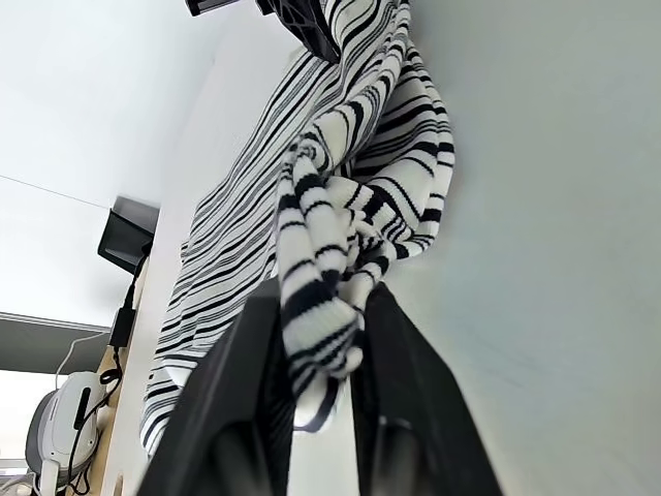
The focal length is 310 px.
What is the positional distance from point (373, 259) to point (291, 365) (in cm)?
4.1

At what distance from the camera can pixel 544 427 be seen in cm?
8.9

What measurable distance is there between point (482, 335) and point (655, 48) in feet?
0.350

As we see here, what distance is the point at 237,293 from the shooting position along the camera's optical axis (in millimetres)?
217

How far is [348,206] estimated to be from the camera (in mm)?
92

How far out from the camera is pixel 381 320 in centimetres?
6.8

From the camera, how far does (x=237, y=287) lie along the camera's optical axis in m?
0.222

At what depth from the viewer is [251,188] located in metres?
0.276

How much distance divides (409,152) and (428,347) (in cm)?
7.3

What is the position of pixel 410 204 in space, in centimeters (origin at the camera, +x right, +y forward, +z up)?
(2.6, 10.3, 2.0)

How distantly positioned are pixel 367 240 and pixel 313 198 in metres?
0.024

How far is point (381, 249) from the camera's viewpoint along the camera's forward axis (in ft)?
0.313

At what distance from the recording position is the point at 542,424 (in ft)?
0.294

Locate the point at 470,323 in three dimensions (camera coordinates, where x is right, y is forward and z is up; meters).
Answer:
(0.046, 0.104, -0.020)

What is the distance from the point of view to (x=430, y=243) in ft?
0.365

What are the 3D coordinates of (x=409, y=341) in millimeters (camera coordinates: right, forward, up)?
(16, 64, -16)
